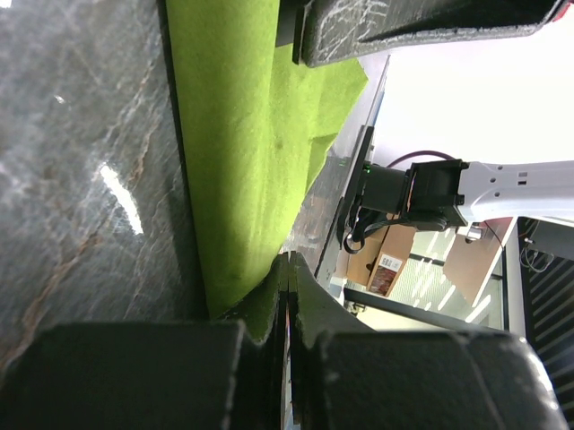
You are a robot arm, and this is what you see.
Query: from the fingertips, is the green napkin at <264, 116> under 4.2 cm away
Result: no
